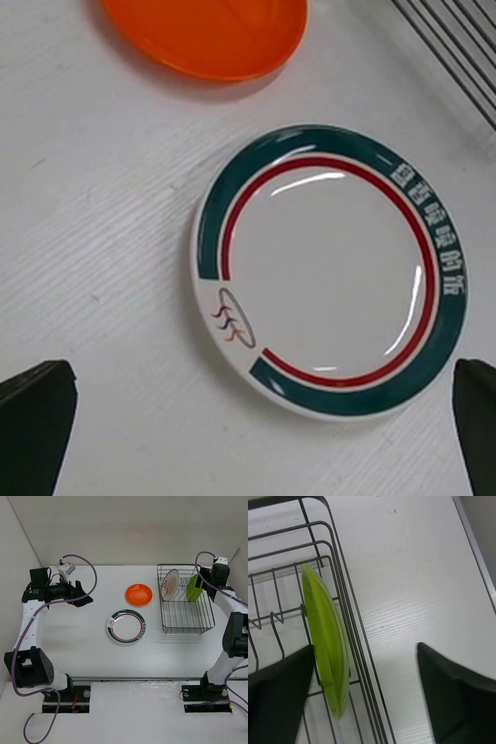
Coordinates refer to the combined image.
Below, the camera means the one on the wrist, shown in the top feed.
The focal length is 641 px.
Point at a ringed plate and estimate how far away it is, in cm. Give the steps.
Position in the image: (332, 271)
Edge pixels: (224, 168), (433, 377)
Size in pixels = √((433 - 224)² + (377 - 168)²) = 296 px
True size ≈ 19.4 cm
Depth = focal length × true size / size in pixels = 641 × 19.4 / 296 = 42.0 cm
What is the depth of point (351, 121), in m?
0.471
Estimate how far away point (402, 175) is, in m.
0.454
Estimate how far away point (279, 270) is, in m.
0.416
